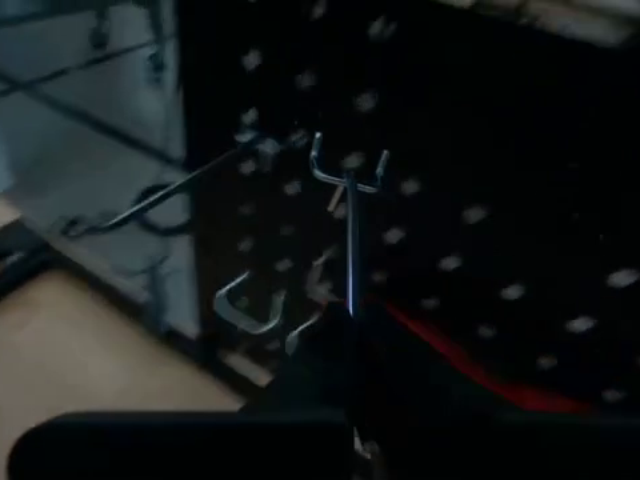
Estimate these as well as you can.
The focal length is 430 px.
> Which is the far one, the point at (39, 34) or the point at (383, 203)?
Checking the point at (39, 34) against the point at (383, 203), the farther from the camera turns out to be the point at (39, 34).
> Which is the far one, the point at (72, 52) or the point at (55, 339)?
Checking the point at (72, 52) against the point at (55, 339), the farther from the camera turns out to be the point at (72, 52).
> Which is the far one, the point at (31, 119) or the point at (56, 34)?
Checking the point at (31, 119) against the point at (56, 34), the farther from the camera turns out to be the point at (56, 34).
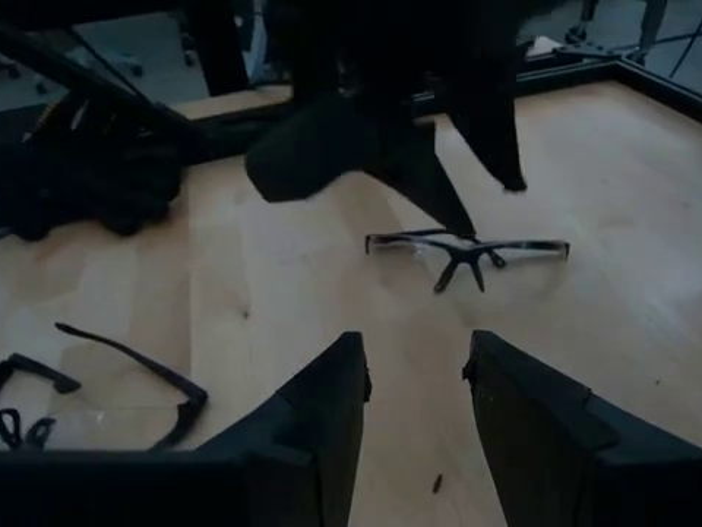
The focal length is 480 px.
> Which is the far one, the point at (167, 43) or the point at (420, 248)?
Checking the point at (167, 43) against the point at (420, 248), the farther from the camera turns out to be the point at (167, 43).
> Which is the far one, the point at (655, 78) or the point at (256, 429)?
Checking the point at (655, 78) against the point at (256, 429), the farther from the camera turns out to be the point at (655, 78).
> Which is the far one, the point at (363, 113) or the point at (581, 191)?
Checking the point at (363, 113) against the point at (581, 191), the farther from the camera turns out to be the point at (581, 191).
